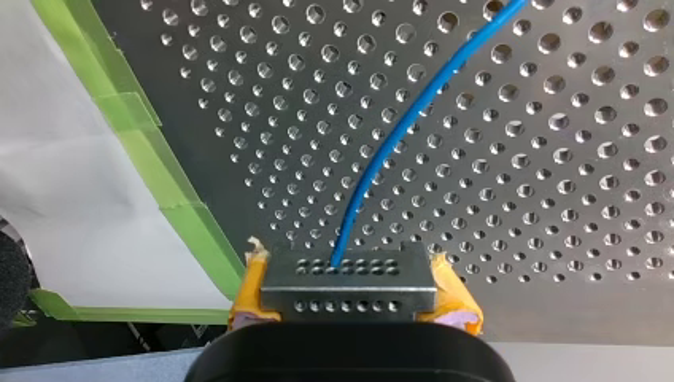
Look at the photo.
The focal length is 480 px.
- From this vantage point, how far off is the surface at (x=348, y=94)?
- About 257 millimetres from the camera.
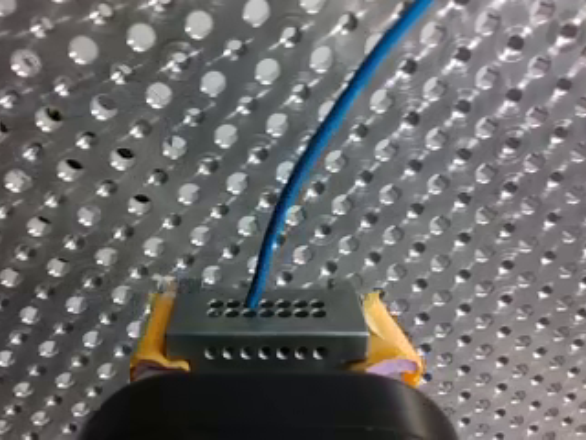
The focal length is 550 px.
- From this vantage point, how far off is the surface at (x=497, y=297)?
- About 269 millimetres from the camera.
